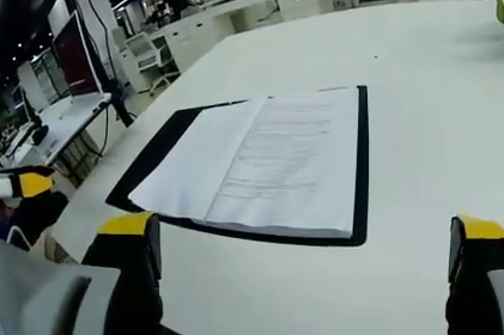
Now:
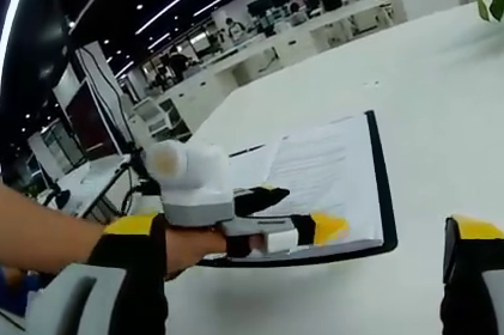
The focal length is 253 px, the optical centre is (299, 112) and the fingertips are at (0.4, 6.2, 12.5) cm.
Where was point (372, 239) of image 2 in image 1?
[340, 230]
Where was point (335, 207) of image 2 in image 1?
[308, 186]
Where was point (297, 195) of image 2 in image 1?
[271, 164]
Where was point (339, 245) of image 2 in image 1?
[304, 230]
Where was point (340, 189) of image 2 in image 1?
[317, 167]
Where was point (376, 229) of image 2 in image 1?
[346, 219]
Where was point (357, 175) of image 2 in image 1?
[337, 154]
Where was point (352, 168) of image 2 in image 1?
[334, 144]
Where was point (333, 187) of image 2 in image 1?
[310, 162]
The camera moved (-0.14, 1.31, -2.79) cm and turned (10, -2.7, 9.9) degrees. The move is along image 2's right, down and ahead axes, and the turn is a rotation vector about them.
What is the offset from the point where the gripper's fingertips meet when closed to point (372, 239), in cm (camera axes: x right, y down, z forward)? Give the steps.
Match in image 1: (340, 230)
Lens distortion: too large to triangulate
Estimated depth ≈ 23.9 cm
Right of the camera ≈ 7.8 cm
Down from the camera ≈ 13.7 cm
From the fingertips = (right, down, depth) − fingertips = (7.8, 13.7, 23.9) − (0.4, 6.2, 12.5) = (7.4, 7.5, 11.4) cm
Between the fingers? no
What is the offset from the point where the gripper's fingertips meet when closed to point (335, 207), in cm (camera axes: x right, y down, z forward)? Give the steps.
Match in image 1: (308, 186)
Lens distortion: too large to triangulate
Estimated depth ≈ 30.5 cm
Right of the camera ≈ 4.6 cm
Down from the camera ≈ 12.2 cm
From the fingertips = (right, down, depth) − fingertips = (4.6, 12.2, 30.5) − (0.4, 6.2, 12.5) = (4.2, 6.0, 18.0) cm
Between the fingers? no
